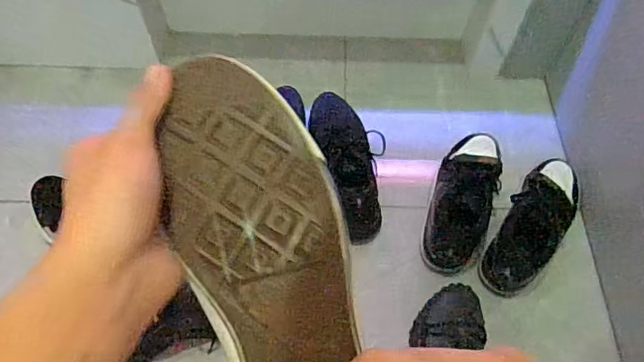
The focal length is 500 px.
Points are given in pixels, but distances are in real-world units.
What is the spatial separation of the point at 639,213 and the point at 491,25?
440 millimetres

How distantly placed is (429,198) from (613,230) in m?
0.30

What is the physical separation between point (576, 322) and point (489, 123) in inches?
16.28

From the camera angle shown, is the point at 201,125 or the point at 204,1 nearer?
the point at 201,125

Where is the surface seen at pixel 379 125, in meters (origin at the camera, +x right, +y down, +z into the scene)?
(0.119, -0.115, 1.033)

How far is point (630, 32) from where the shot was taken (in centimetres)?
78.9

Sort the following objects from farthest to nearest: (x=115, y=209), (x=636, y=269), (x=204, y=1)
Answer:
(x=204, y=1), (x=636, y=269), (x=115, y=209)

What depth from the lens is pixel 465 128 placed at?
102.0 centimetres

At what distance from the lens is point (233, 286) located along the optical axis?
28.6 cm

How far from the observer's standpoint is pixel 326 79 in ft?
3.64

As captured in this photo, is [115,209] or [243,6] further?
[243,6]

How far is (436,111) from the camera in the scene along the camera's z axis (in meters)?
1.05

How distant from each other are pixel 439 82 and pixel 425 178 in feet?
0.86

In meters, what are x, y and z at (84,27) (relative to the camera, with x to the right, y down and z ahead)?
(-0.539, -0.349, 1.147)

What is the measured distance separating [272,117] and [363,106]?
2.716 ft

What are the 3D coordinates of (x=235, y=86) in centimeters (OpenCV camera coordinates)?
(-5.3, -5.8, 30.7)

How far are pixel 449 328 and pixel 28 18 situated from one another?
3.420 feet

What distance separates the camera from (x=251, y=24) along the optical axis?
1151 millimetres

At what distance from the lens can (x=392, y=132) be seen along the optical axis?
102.7 cm

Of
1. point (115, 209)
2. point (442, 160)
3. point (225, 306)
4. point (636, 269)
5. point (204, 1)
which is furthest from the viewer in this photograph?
point (204, 1)

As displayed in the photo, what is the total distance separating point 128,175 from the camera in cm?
26.4

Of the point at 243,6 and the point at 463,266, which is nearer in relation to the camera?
the point at 463,266

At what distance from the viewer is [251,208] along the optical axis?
29.1 cm
